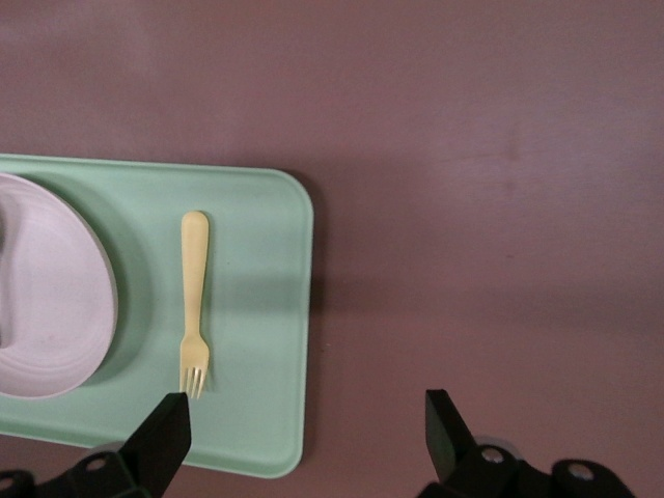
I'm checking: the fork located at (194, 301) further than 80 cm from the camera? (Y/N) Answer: N
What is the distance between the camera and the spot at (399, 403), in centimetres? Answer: 33.0 cm.
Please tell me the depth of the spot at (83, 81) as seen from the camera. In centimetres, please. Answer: I'd estimate 31.6 cm.
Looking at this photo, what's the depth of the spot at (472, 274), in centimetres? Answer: 30.1 cm from the camera.
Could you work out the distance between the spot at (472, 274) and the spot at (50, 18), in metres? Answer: That's roughly 0.381 m.
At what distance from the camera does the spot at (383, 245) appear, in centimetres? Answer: Approximately 30.6 cm.
